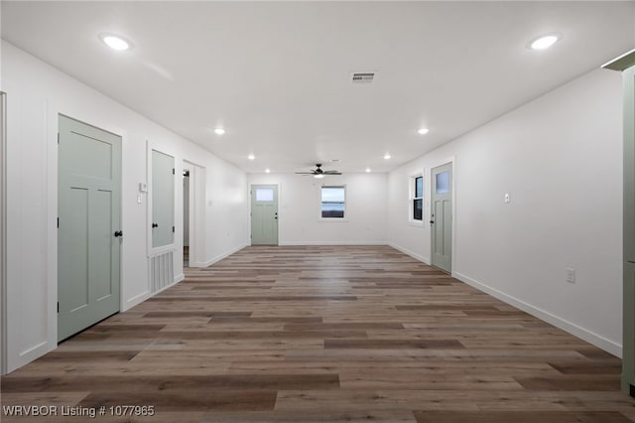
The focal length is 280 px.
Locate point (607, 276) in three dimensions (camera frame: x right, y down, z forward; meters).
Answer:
(2.59, 0.58, 2.49)

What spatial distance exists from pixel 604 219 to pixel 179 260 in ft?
18.2

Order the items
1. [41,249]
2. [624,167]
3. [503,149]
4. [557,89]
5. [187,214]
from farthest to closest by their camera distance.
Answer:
[187,214] > [503,149] > [557,89] > [41,249] > [624,167]

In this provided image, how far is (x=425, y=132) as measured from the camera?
4660mm

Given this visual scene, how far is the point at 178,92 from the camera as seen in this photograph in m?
3.02

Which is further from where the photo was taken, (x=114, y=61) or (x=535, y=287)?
(x=535, y=287)

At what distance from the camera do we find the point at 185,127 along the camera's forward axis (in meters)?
4.33

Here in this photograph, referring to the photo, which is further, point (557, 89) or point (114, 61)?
point (557, 89)

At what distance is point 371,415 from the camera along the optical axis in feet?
5.62

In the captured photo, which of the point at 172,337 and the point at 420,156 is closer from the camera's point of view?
the point at 172,337

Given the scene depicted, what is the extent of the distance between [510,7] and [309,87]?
172 centimetres

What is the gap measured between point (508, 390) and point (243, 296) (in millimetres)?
3179

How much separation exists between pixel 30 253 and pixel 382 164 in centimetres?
726

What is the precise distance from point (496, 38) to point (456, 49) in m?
0.26

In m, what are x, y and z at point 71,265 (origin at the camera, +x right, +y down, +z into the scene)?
(-2.40, 0.53, 2.73)

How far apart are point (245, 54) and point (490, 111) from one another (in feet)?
10.4

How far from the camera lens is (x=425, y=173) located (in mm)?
6570

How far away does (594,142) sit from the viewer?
2.60m

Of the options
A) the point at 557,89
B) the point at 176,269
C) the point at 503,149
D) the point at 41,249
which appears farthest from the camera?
the point at 176,269

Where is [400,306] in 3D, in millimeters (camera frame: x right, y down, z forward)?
(1071, 1225, 3615)

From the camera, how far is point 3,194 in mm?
2104

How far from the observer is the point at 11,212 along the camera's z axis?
2.15 meters

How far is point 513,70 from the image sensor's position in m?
2.55
